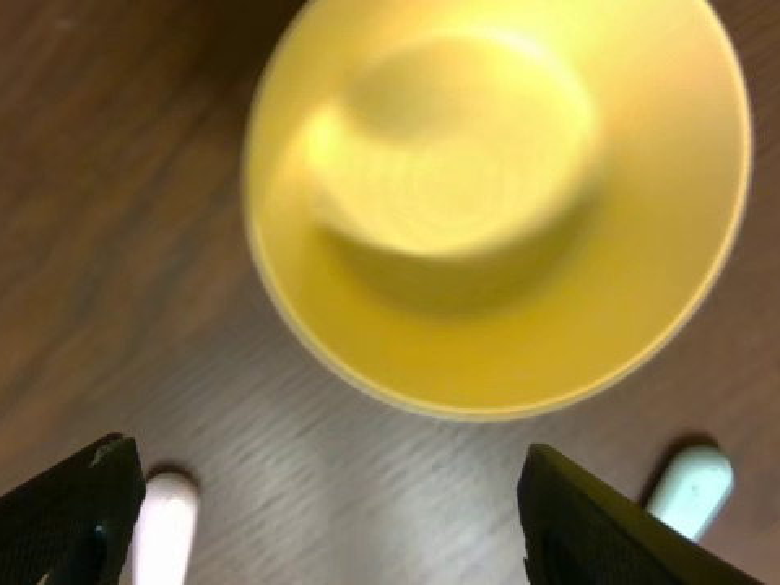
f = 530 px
**Question:** With a tolerance of 1.2 inches, is the gripper pointed at the yellow cup? Return a boolean.
**Answer:** False

**Question:** find the forward offset of the yellow cup from the fingertips along the tool axis
Use inches.
**Answer:** 4

